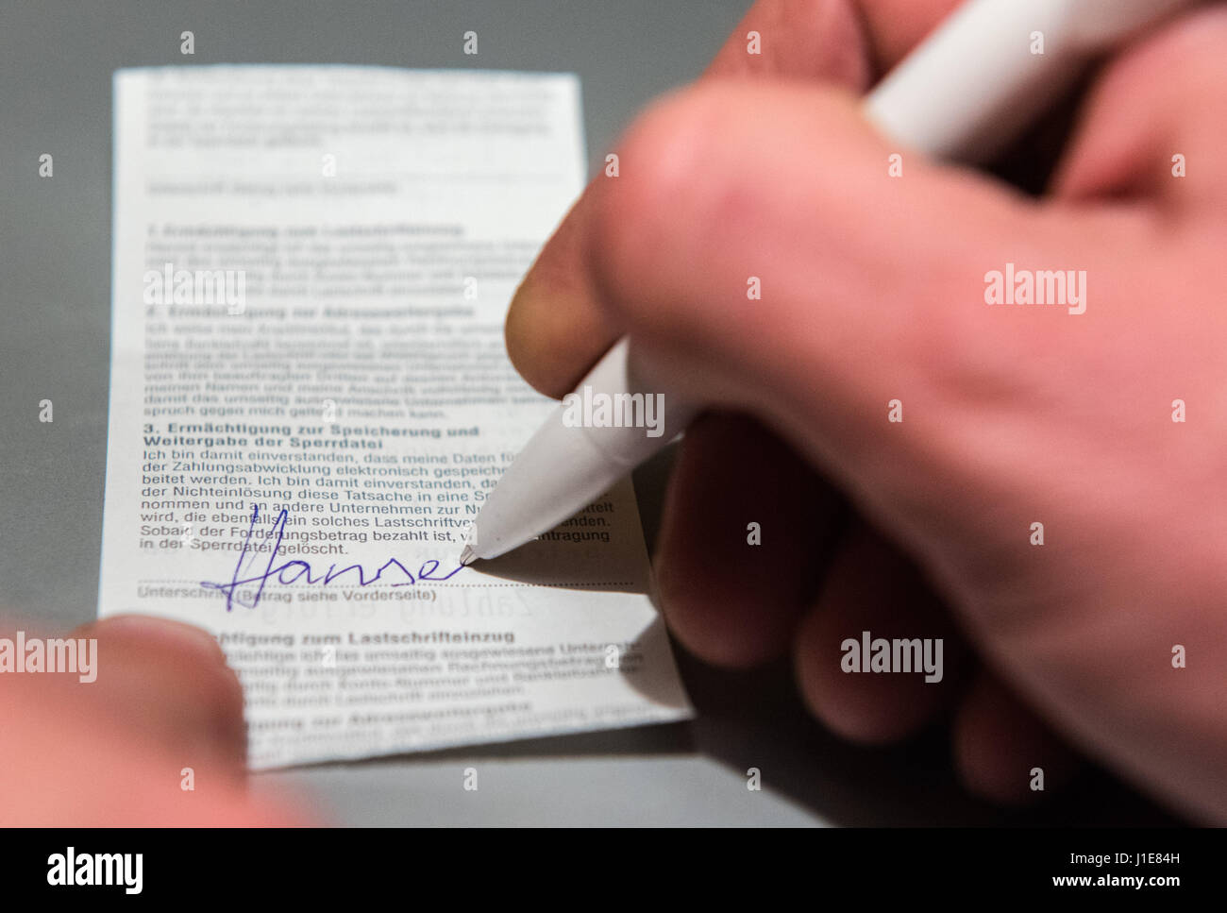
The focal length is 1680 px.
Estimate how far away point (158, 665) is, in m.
0.154
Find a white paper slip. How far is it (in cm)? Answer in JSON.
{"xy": [354, 410], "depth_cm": 18.5}
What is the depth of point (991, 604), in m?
0.127
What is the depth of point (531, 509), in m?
0.162
